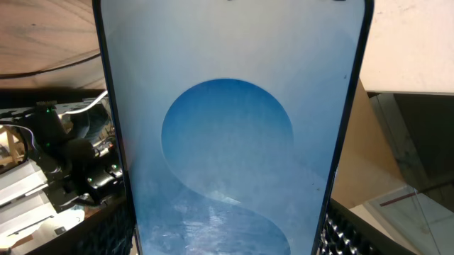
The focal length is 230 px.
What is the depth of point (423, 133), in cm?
82.9
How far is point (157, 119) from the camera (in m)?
0.075
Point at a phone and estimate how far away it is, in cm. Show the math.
Pixel: (232, 71)
Endpoints: (115, 127), (345, 127)
Span in the image = 345 - 115 = 230 px
Real span ≈ 7.5 cm
Distance = focal length · real span / span in the image = 230 · 7.5 / 230 = 7.5 cm
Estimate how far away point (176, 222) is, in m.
0.089
